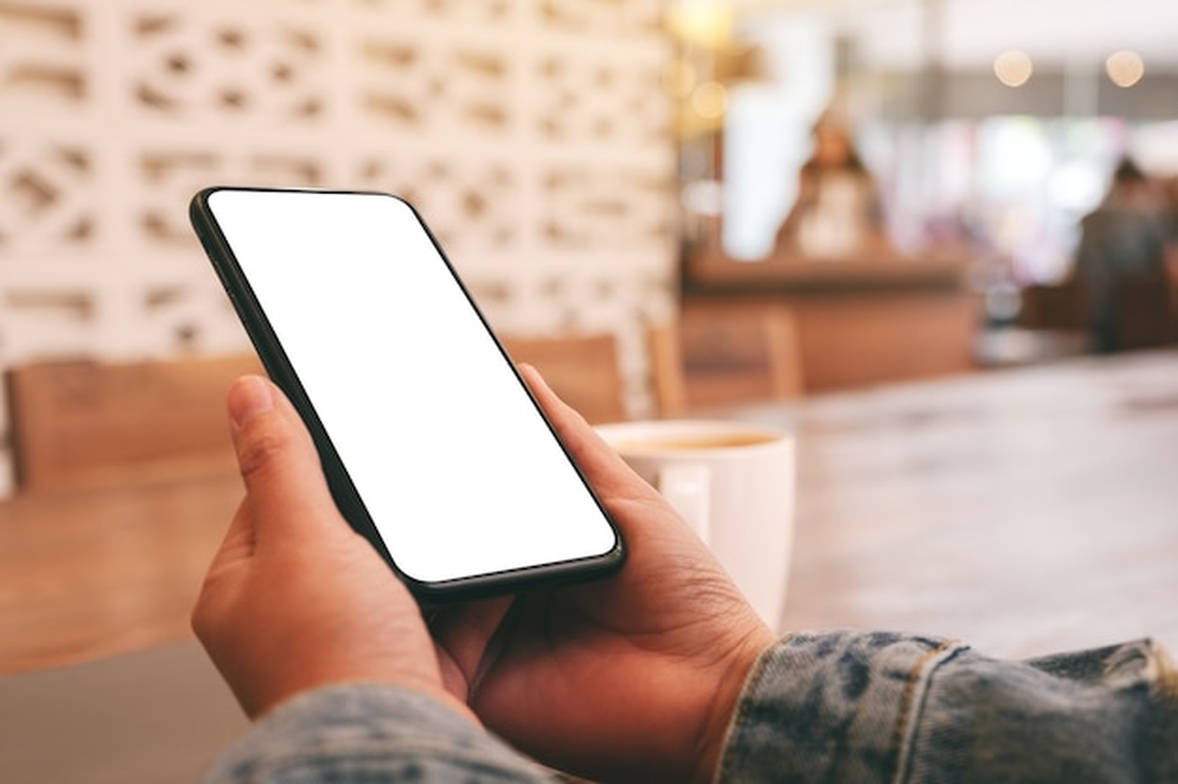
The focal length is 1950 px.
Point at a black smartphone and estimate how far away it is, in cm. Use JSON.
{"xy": [405, 392], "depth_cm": 61.7}
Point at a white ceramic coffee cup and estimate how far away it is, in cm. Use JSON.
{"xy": [723, 493], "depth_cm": 69.6}
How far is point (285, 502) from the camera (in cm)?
53.6
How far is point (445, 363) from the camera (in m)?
0.64
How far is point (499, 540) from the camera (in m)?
0.58
